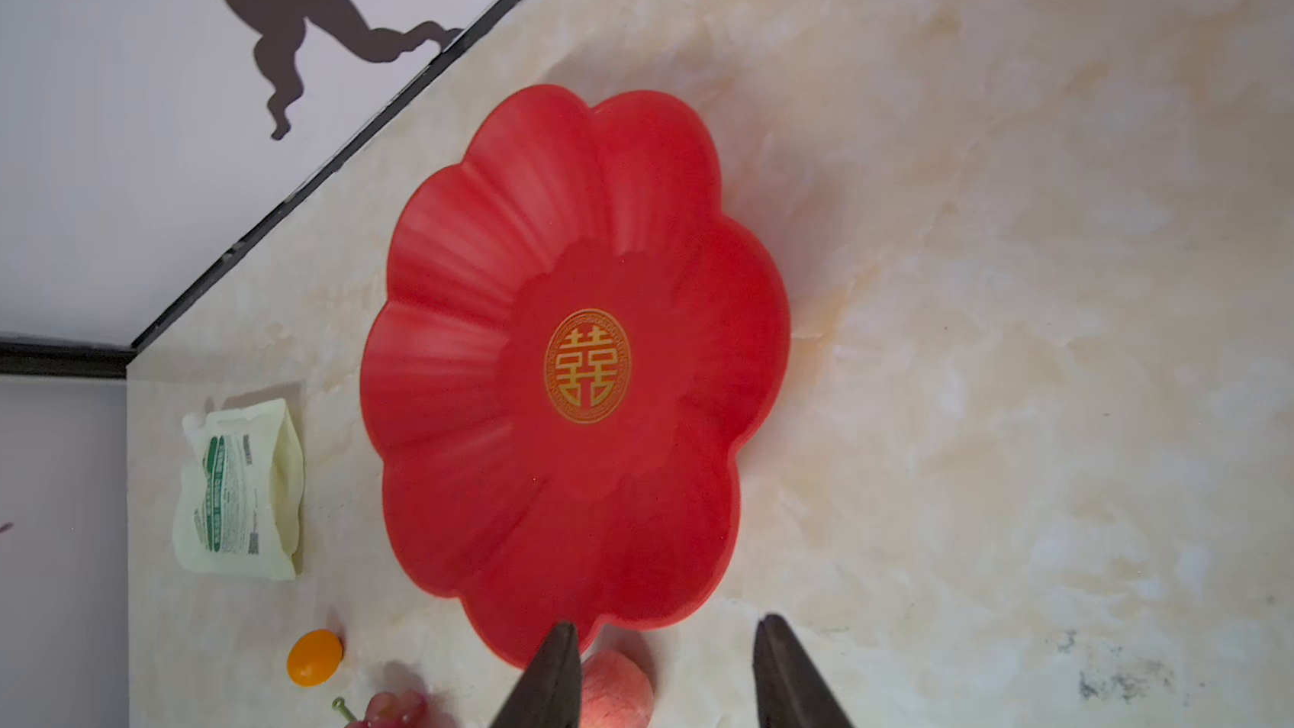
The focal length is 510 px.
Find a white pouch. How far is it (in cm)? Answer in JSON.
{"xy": [236, 526], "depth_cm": 43.8}
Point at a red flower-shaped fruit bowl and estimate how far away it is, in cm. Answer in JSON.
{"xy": [576, 348], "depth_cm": 29.0}
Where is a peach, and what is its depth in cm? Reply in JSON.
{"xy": [617, 704], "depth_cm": 22.6}
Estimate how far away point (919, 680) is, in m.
0.197
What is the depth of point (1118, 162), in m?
0.182
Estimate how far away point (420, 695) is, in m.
0.329
